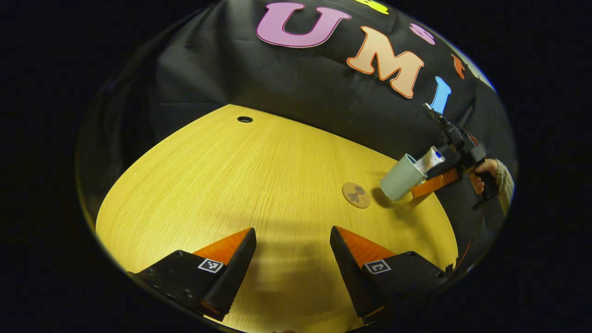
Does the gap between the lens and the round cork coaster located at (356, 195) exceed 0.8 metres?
no
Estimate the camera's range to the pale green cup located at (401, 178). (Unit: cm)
25.4 centimetres
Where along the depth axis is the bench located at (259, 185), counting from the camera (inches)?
10.1 inches
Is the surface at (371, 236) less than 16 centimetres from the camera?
no
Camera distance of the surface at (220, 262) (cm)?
6.9 centimetres
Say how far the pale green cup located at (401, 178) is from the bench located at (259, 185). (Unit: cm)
28.8 centimetres
